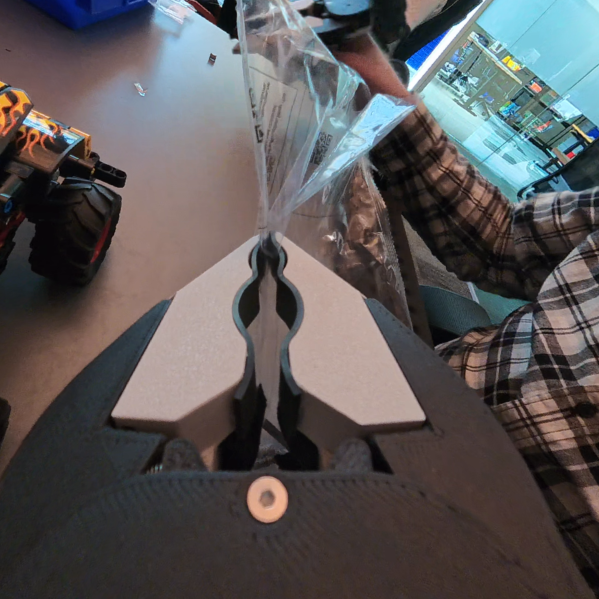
i need the depth for the grey table at pixel (175, 143)
Answer in inches. Tell me briefly. About 11.1 in from the camera.
Of the spot at (60, 95) and the plaid sleeve at pixel (513, 241), which one is farther from the camera? Tell me briefly. The plaid sleeve at pixel (513, 241) is further away.
Find the depth of the spot at (327, 198). Answer in inches. Tell me briefly. Estimated at 6.4 in.
Depth to the spot at (278, 267), please. Answer in inches. Tell me briefly. About 4.5 in.
what is distance between the spot at (278, 267) and the plaid sleeve at pixel (513, 241)
Answer in inches. Tell me briefly. approx 17.1 in
